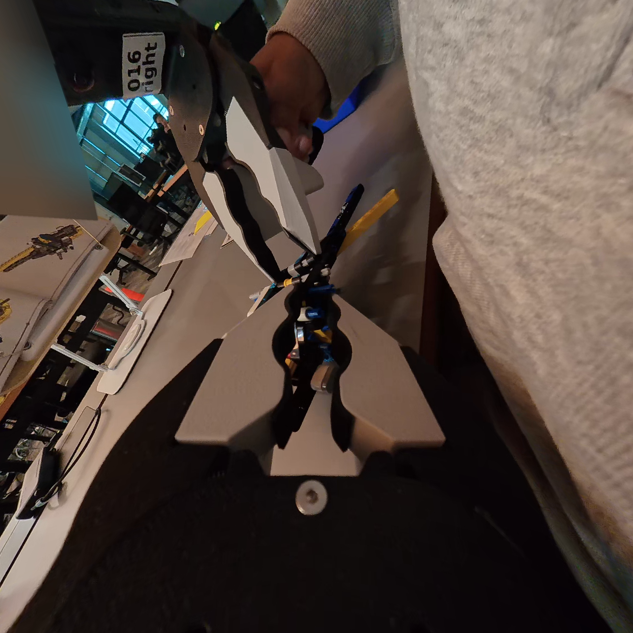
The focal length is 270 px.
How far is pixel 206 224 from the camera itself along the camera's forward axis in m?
0.656

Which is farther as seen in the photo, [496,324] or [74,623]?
[496,324]

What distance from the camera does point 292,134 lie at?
20.2cm

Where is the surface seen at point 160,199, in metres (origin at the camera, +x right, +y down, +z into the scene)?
(-2.445, -1.822, 4.151)

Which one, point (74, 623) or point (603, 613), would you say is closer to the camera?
point (74, 623)

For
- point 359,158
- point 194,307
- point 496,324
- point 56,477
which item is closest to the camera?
point 496,324

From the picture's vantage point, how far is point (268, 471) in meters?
0.175

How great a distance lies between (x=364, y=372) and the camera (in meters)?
0.083

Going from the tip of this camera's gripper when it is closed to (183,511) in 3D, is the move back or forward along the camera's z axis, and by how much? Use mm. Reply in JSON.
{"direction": "back", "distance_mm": 104}

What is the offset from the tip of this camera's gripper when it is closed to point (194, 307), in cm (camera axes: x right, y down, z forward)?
(-20.1, -0.1, 28.4)

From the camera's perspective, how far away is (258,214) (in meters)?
0.210

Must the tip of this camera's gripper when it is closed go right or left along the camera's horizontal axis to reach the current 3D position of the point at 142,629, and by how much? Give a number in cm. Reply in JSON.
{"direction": "left", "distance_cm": 2.4}

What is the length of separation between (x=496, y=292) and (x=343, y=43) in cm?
22.4

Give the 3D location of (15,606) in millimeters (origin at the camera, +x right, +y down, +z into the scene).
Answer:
(-366, 353, 323)

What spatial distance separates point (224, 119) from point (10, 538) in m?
0.747

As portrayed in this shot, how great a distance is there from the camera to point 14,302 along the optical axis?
14.37 inches

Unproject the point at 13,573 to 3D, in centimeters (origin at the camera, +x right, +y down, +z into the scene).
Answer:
(-43.3, 36.7, 37.9)

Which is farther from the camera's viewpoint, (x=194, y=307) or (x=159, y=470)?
(x=194, y=307)

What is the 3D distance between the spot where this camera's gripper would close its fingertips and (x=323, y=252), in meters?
0.030

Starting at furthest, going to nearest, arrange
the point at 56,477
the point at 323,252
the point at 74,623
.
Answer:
the point at 56,477 > the point at 323,252 > the point at 74,623

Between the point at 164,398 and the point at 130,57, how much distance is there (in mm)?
206

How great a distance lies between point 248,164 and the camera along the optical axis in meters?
0.166

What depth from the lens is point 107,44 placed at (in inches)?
5.62

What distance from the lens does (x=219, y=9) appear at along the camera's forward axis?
171.60 inches

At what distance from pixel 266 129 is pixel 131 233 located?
4.741 m

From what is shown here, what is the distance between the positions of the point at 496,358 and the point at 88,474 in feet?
1.718
